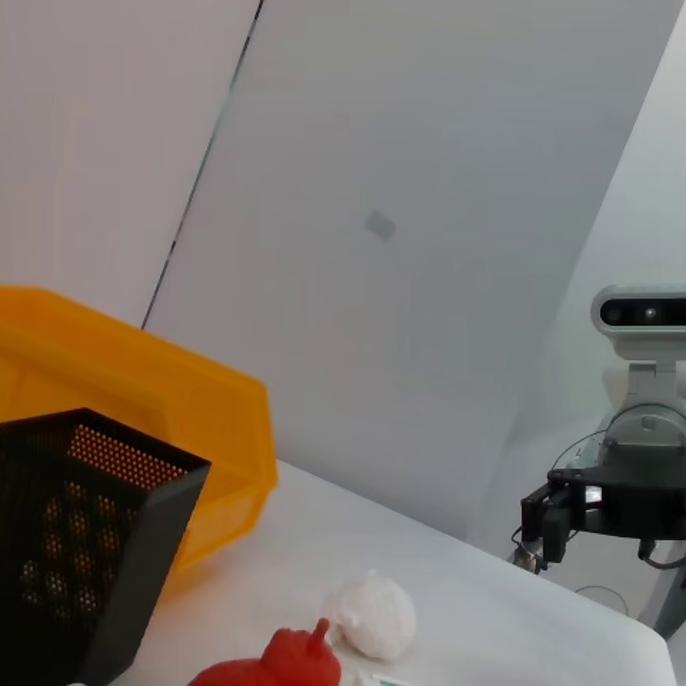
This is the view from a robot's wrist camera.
- 2.8 cm wide hole, the paper ball at column 375, row 616 pass or not
- No.
- Out of the yellow bin at column 127, row 388 and the pen holder at column 72, row 545, which one is the farther away?
- The yellow bin is farther.
